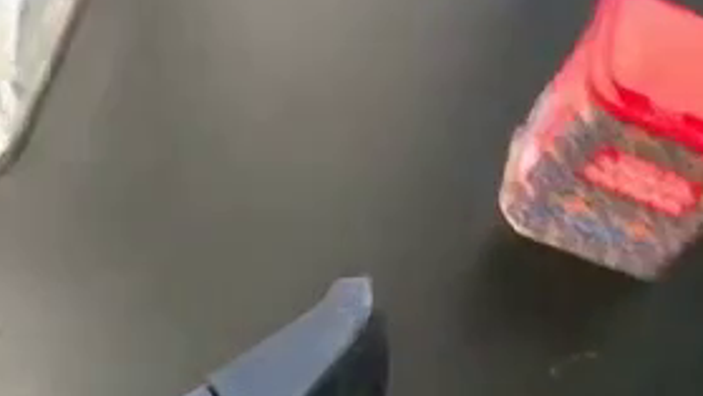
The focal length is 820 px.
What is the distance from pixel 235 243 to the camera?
0.860 ft

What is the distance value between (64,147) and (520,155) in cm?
14.3

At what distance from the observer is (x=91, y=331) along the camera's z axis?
239 mm

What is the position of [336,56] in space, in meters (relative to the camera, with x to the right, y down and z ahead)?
(-0.004, -0.052, 0.304)

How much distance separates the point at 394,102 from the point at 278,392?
23.2 centimetres

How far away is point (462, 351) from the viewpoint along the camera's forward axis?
0.841ft

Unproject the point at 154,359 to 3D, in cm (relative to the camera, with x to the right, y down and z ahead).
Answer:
(-5.2, 4.4, 23.8)

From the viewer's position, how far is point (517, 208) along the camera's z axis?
270mm

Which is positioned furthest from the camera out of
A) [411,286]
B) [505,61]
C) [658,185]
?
[505,61]

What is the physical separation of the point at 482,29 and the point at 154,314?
169 millimetres

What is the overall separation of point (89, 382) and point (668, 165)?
16.8 cm

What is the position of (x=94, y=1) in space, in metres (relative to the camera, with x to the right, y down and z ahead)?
(-0.085, -0.067, 0.295)

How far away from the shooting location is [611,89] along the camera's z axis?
21.0 centimetres

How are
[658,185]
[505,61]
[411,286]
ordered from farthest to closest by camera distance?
[505,61]
[411,286]
[658,185]

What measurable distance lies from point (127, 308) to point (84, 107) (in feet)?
0.229

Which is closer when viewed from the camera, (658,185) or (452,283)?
(658,185)

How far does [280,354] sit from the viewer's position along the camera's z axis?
0.083 meters

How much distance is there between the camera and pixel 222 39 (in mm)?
297

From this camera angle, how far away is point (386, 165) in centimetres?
28.7

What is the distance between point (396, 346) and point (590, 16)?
0.178 metres

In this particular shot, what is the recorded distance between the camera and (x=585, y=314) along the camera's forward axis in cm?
27.0

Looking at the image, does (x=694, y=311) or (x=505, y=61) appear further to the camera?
(x=505, y=61)
